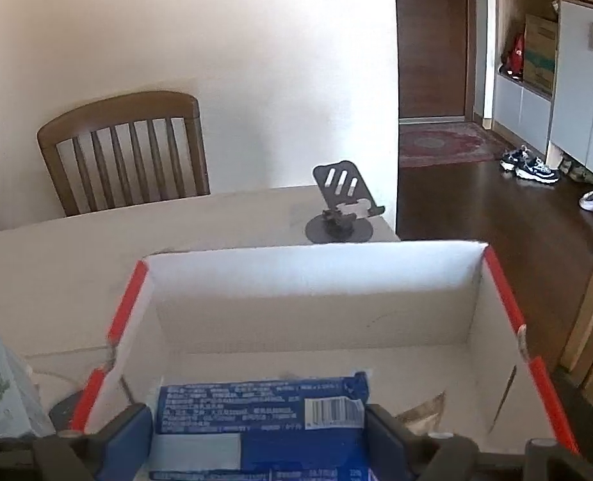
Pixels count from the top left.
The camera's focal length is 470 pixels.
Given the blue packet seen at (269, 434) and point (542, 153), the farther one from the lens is point (542, 153).
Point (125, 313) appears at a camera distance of 31.9 cm.
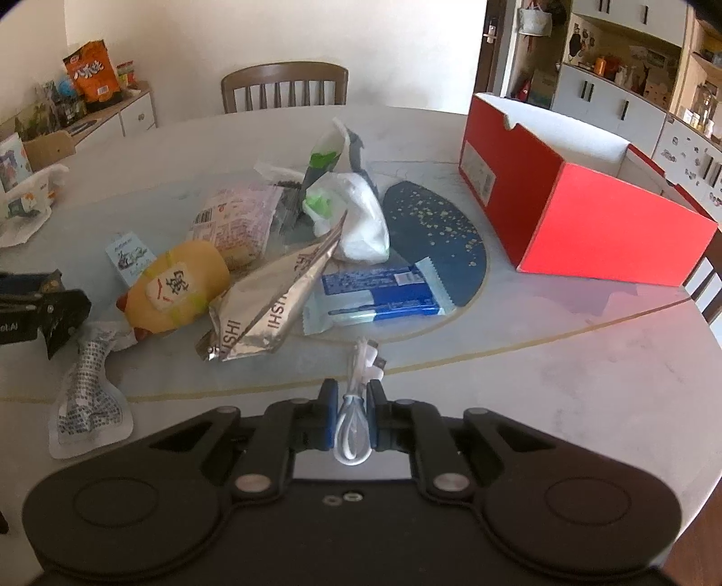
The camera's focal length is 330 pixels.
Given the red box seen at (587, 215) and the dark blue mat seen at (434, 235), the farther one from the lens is the dark blue mat.
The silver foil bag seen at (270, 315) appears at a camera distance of 15.2 cm.
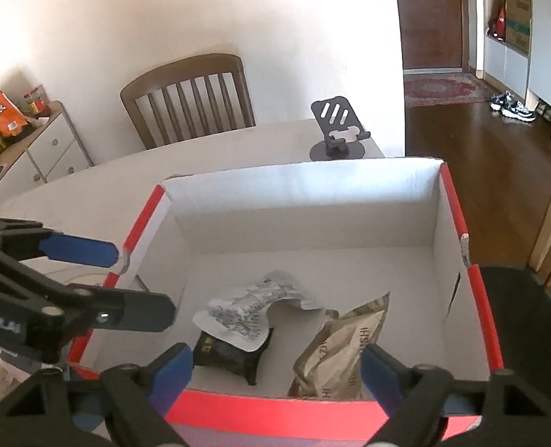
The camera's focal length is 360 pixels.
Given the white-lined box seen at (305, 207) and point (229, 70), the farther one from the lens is point (229, 70).
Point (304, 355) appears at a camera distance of 26.9 cm.
